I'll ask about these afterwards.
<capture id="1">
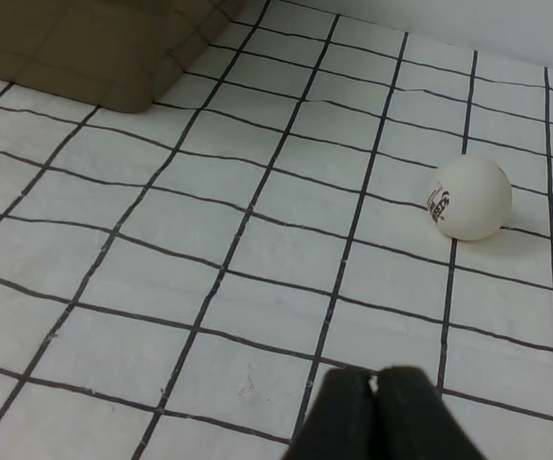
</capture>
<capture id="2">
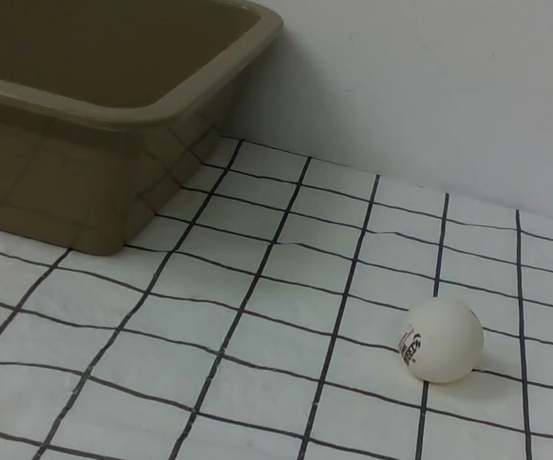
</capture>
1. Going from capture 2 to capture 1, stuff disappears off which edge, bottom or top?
Top
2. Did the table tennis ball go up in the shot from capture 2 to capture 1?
Yes
